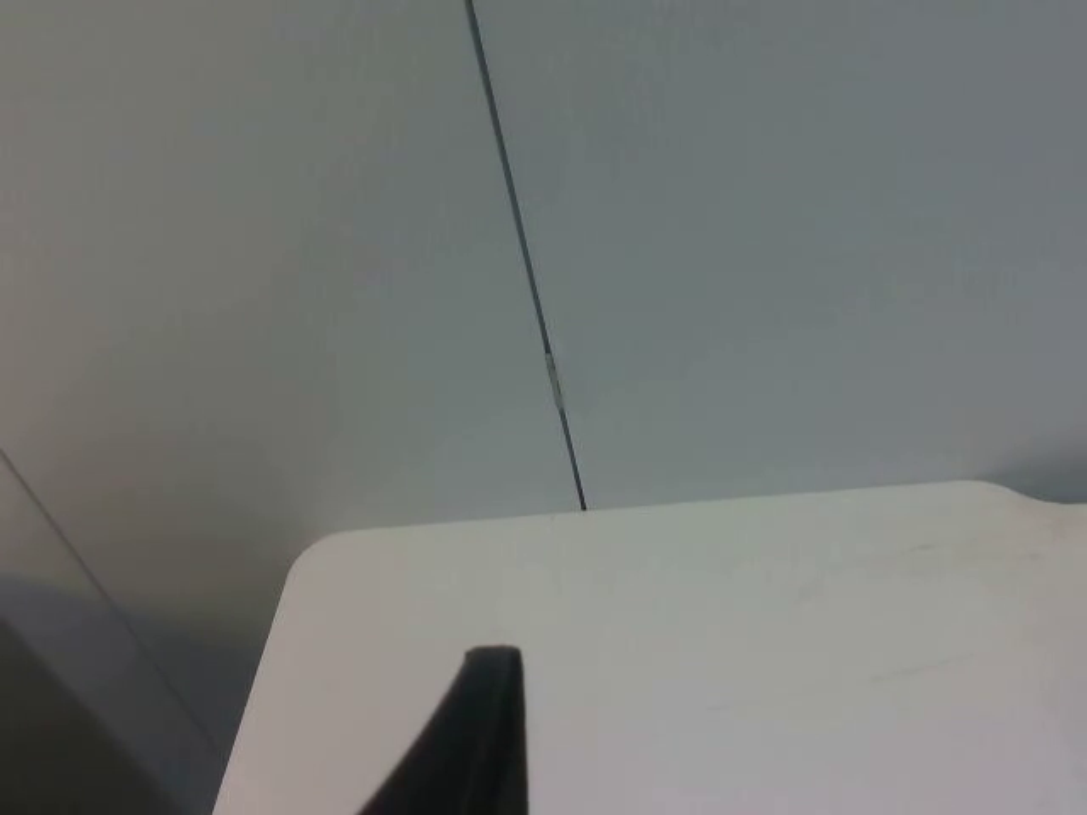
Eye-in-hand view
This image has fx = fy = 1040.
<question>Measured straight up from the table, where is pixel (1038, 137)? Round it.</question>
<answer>Around 26 cm.</answer>
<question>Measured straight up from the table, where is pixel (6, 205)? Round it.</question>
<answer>Around 30 cm.</answer>
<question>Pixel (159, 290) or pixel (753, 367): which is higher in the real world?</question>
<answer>Pixel (159, 290).</answer>
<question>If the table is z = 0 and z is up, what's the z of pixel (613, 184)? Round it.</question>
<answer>Around 26 cm.</answer>
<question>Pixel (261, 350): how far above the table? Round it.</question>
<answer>Around 18 cm.</answer>
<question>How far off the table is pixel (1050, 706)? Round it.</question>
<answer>Around 0 cm.</answer>
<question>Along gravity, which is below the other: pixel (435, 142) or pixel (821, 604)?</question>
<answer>Pixel (821, 604).</answer>
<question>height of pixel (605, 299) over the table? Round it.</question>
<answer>Around 19 cm.</answer>
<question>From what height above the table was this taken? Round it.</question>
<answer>Around 53 cm.</answer>
